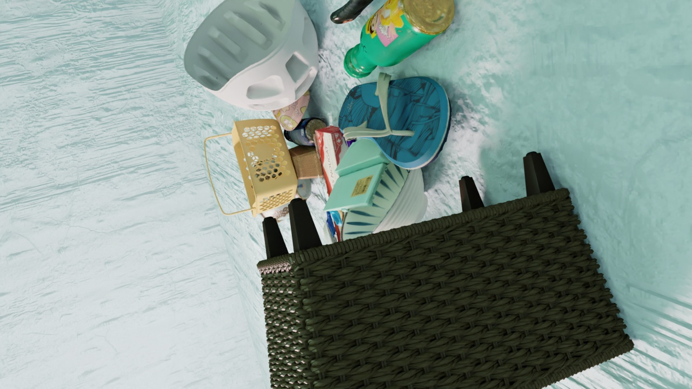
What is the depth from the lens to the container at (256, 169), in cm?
104.2
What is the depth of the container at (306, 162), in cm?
105.8
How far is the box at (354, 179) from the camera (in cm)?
77.8
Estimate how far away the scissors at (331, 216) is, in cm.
98.5
